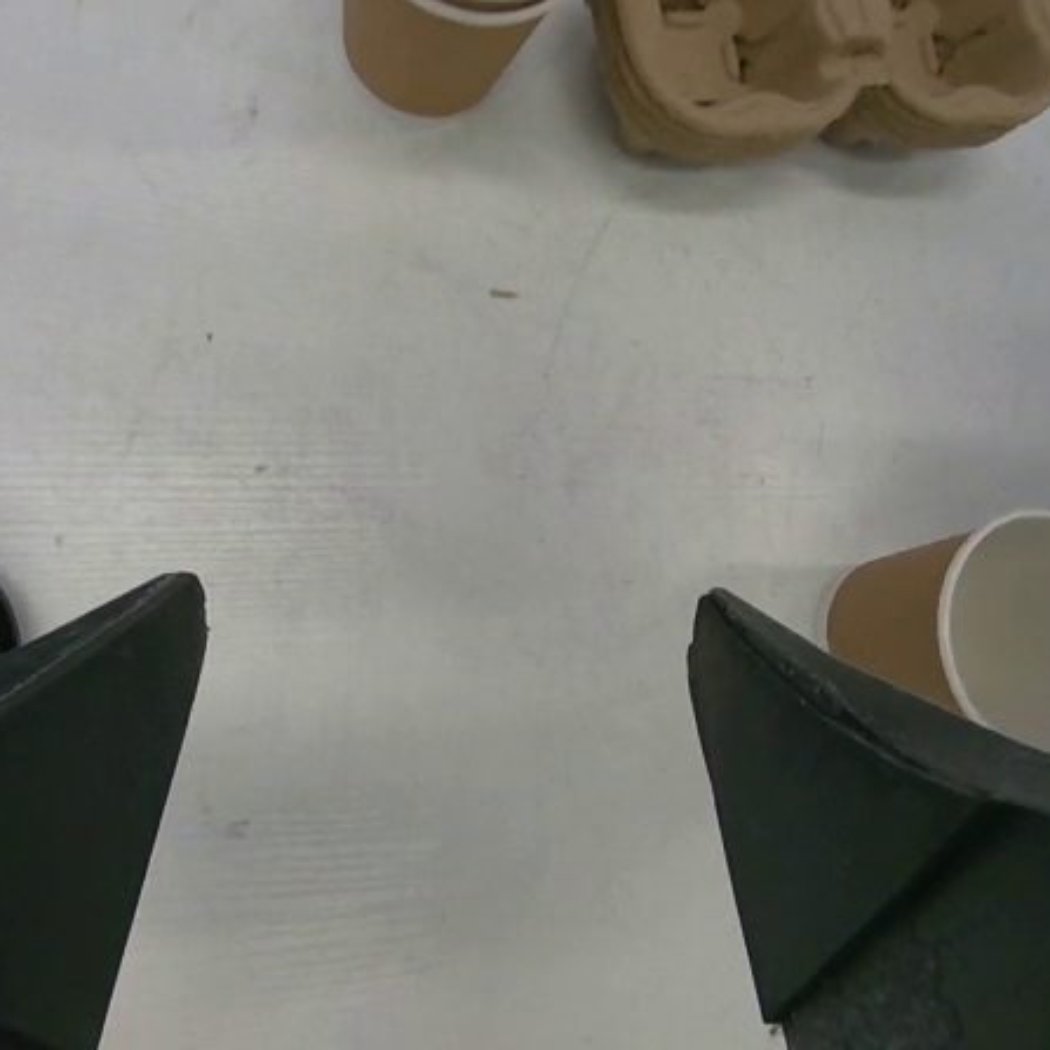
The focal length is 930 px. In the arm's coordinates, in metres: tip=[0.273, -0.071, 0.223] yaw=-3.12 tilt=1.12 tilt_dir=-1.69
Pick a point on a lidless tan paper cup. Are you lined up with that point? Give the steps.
Lidless tan paper cup: pixel (1008, 621)
Going straight down, the gripper lands at: (316, 653)
Gap right in the image ≈ 0.274 m
Gap up in the image ≈ 0.016 m
Image right, in the arm's axes = (cos(yaw), sin(yaw)) = (cos(-3.12), sin(-3.12)) = (-1.000, -0.022)
Image up, in the arm's axes = (-sin(yaw), cos(yaw)) = (0.022, -1.000)
Move = gap right · image right + gap up · image up = 0.274 · (-1.000, -0.022) + 0.016 · (0.022, -1.000) = (-0.274, -0.022) m
New position = tip + move = (0.273, -0.071) + (-0.274, -0.022) = (-0.001, -0.093) m
Length of the move = √((-0.274)² + (-0.022)²) = 0.275 m
Lined up (within 0.02 m)? 0.275 ≥ 0.02, so no
